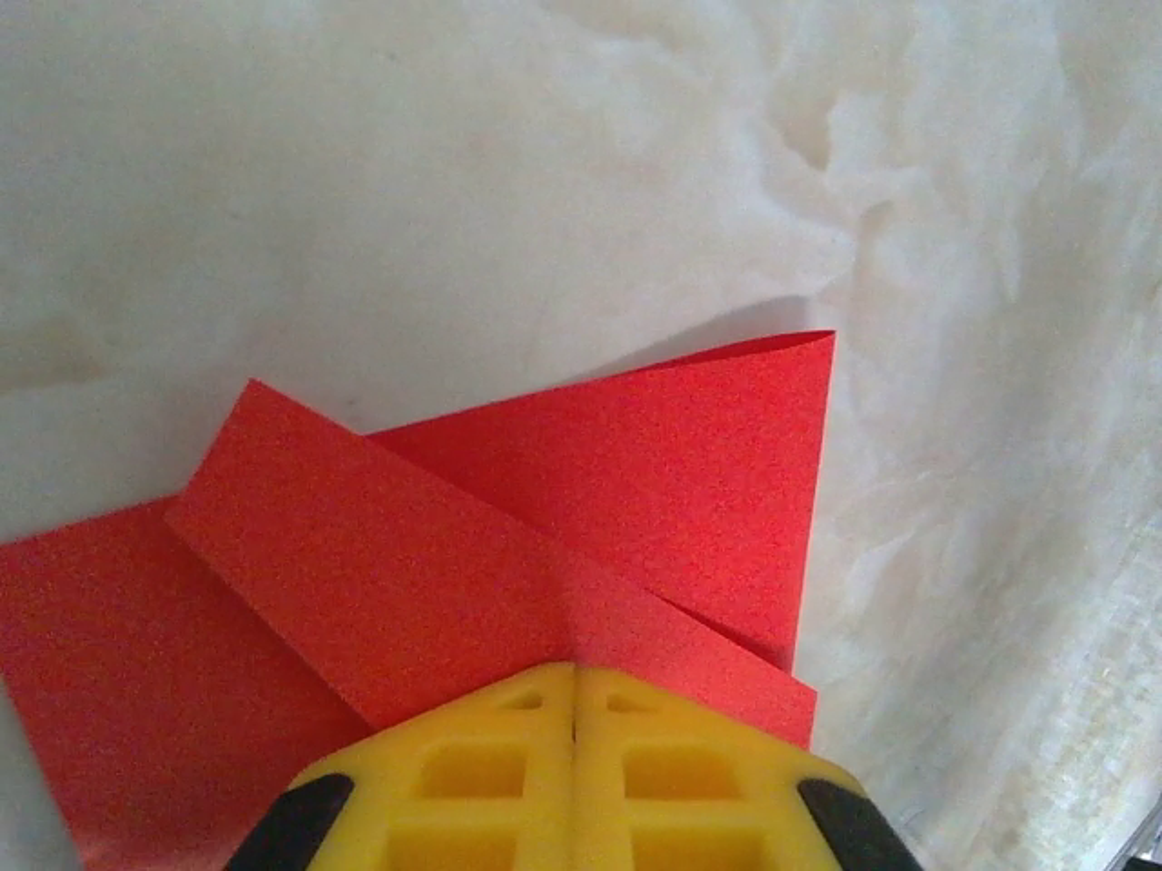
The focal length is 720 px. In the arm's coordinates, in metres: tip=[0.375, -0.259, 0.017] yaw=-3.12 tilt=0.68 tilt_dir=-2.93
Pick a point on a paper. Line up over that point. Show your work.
Paper: at (373, 590)
Going straight down, the gripper lands at: (567, 695)
Offset right in the image ~ -0.025 m
Offset up in the image ~ 0.027 m
Image right, in the arm's axes = (cos(yaw), sin(yaw)) = (cos(-3.12), sin(-3.12)) = (-1.000, -0.022)
Image up, in the arm's axes = (-sin(yaw), cos(yaw)) = (0.022, -1.000)
Move = offset right * image right + offset up * image up = -0.025 * (-1.000, -0.022) + 0.027 * (0.022, -1.000) = (0.026, -0.026) m
Target = tip + move = (0.375, -0.259) + (0.026, -0.026) = (0.401, -0.285) m
Length of the move = sqrt(0.026**2 + (-0.026)**2) = 0.037 m
Lined up before the move (within 0.02 m)? 0.037 >= 0.02, so no
